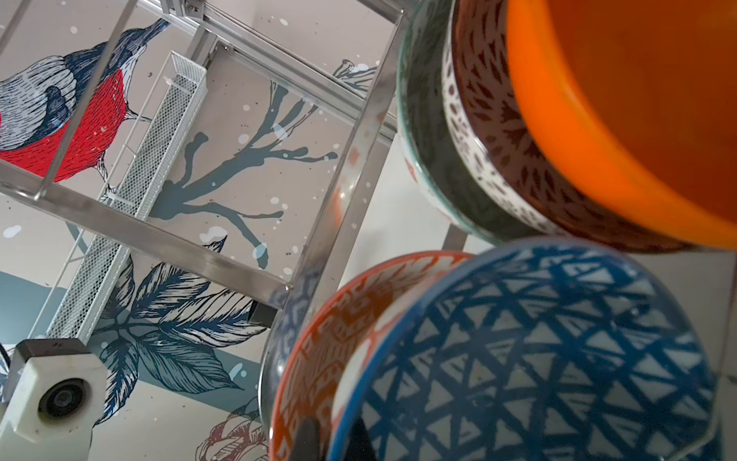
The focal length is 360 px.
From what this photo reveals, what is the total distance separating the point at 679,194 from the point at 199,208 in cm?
61.4

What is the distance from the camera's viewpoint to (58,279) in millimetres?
507

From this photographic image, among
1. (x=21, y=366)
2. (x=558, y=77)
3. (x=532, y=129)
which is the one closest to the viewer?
(x=558, y=77)

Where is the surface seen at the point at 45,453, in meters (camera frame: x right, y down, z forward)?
(-0.170, 0.110, 0.174)

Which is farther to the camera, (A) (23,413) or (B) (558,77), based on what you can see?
(A) (23,413)

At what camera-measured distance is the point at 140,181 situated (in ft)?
1.69

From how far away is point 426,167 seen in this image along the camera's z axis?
0.441 feet

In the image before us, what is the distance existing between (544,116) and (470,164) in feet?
0.11

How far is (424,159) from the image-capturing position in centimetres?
13.4

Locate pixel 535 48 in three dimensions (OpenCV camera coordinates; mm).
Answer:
(37, -39, 86)

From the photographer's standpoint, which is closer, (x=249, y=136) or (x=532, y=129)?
(x=532, y=129)

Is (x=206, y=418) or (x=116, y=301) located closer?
(x=116, y=301)

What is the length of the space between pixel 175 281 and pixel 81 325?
0.448 feet

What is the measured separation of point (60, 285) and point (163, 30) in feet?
1.36

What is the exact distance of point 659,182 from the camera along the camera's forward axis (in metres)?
0.08

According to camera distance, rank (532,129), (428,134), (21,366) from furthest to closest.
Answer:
(21,366)
(428,134)
(532,129)

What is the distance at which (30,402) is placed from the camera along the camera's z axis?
15.1 cm

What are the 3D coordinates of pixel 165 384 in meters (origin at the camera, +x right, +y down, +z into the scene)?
(-0.332, 0.236, 0.560)

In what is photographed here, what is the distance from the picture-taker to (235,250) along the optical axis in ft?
1.99

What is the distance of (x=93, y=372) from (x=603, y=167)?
234mm

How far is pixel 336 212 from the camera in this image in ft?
0.59

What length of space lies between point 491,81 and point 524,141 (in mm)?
19

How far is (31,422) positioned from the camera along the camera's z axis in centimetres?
15.4
